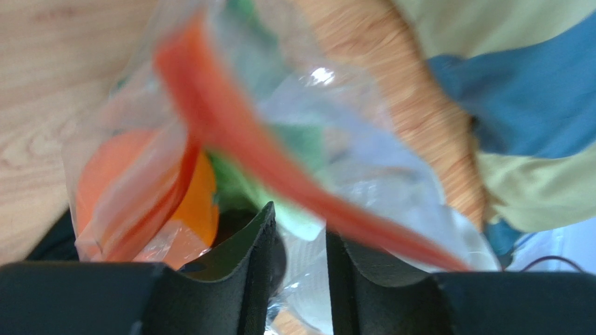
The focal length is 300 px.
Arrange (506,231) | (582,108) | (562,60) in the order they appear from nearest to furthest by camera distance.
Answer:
(562,60) < (582,108) < (506,231)

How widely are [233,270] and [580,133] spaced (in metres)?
0.38

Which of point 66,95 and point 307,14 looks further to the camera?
point 307,14

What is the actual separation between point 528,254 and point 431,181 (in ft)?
1.34

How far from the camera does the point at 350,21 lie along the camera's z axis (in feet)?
0.91

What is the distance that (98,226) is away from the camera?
0.13 meters

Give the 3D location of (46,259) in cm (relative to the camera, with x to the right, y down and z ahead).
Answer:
(-18.3, 6.4, 21.4)

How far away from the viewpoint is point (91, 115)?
0.686 feet

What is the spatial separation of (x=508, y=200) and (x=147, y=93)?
1.490 ft

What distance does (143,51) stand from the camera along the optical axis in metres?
0.21

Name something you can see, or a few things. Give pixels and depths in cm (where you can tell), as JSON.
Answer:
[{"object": "orange round fruit", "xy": [199, 199], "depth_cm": 16.0}, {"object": "dark round fruit", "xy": [281, 252]}]

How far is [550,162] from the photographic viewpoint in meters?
0.35

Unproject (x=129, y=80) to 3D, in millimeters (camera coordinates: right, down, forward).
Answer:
(-119, -62, 206)

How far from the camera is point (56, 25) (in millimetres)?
187

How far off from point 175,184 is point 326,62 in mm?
189

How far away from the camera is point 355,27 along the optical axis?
283mm

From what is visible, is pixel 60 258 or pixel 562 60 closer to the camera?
pixel 60 258

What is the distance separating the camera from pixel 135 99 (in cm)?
20.4
